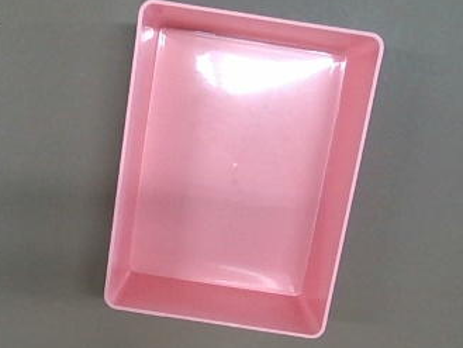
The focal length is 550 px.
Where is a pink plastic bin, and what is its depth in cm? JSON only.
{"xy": [251, 106], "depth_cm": 63.8}
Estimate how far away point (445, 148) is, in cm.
64.0
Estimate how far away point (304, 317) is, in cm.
62.9
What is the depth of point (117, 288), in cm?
61.7
